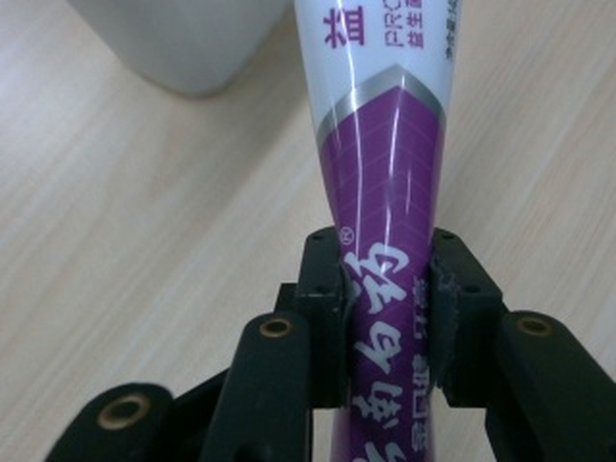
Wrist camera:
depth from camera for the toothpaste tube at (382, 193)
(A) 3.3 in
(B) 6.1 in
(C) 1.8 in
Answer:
A
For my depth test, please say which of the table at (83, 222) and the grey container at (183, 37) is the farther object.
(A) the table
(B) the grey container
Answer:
A
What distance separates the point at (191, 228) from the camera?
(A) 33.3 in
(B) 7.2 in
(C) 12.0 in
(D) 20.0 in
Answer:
B
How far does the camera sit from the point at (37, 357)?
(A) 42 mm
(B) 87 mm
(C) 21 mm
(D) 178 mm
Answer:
D
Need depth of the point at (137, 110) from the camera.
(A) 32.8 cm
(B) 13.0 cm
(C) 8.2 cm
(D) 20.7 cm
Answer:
D
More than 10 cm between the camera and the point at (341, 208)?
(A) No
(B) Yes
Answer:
A
